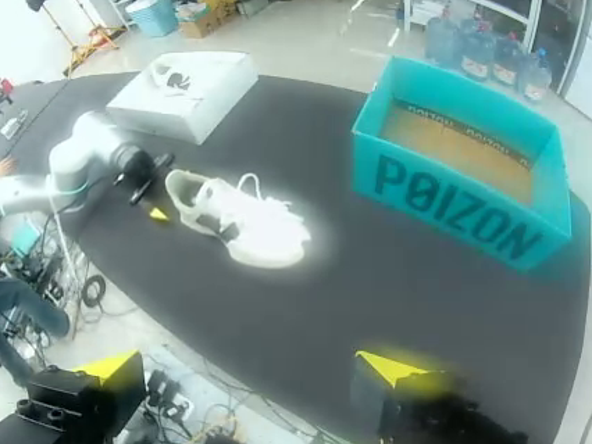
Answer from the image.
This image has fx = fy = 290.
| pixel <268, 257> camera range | 18.9 inches |
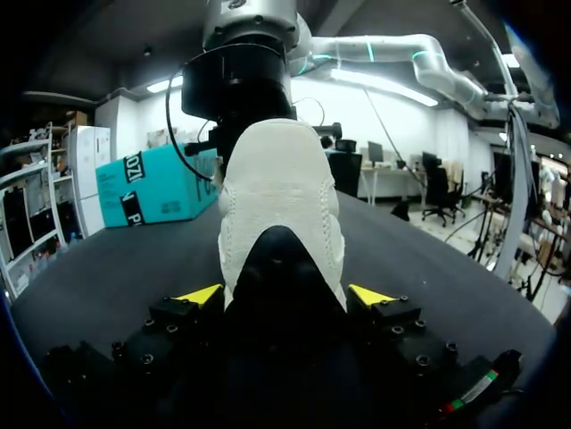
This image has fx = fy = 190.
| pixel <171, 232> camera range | 11.3 inches |
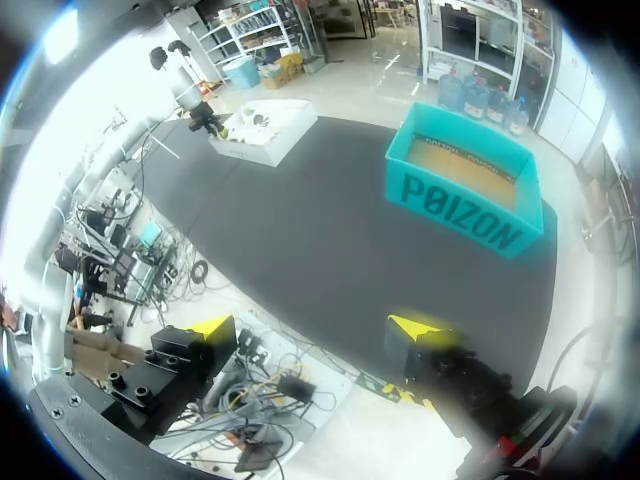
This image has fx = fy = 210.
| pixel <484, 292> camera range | 14.6 inches |
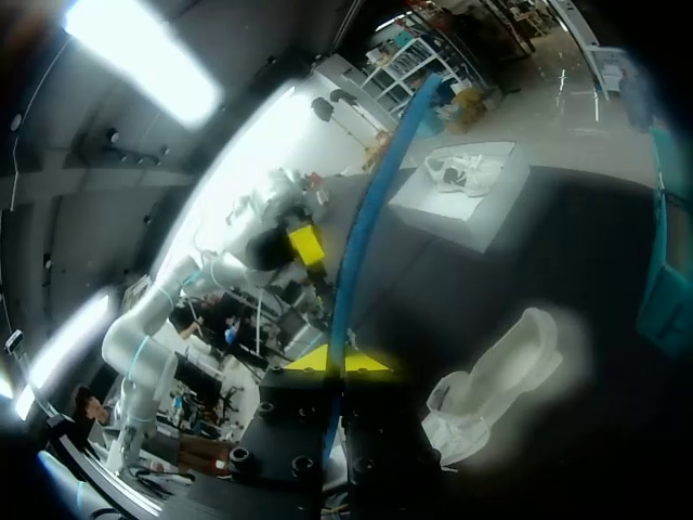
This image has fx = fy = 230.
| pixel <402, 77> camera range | 110.6 inches |
